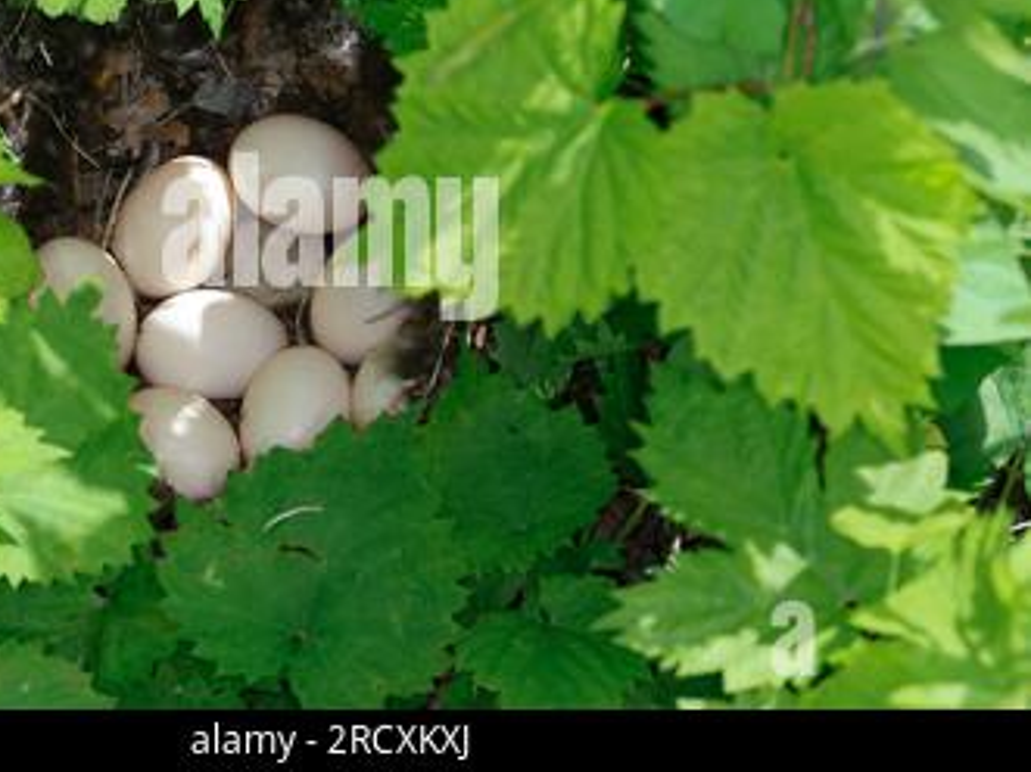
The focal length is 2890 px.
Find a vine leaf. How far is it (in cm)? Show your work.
Location: (811, 247)
Endpoints: (736, 94), (901, 428)
Size in the image = √((901 - 736)² + (428 - 94)²) = 373 px
Actual size ≈ 11.5 cm
Distance = focal length · actual size / size in the image = 2890 · 11.5 / 373 = 89.1 cm
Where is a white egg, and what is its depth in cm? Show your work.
Location: (207, 343)
Endpoints: (138, 350), (285, 334)
Size in the image = √((285 - 138)² + (350 - 334)²) = 148 px
Actual size ≈ 6.0 cm
Distance = focal length · actual size / size in the image = 2890 · 6.0 / 148 = 117.2 cm
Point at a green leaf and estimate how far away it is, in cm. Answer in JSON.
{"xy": [531, 138], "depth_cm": 91.3}
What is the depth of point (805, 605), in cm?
96.7
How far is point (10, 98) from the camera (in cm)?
121.1
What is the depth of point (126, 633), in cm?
108.6
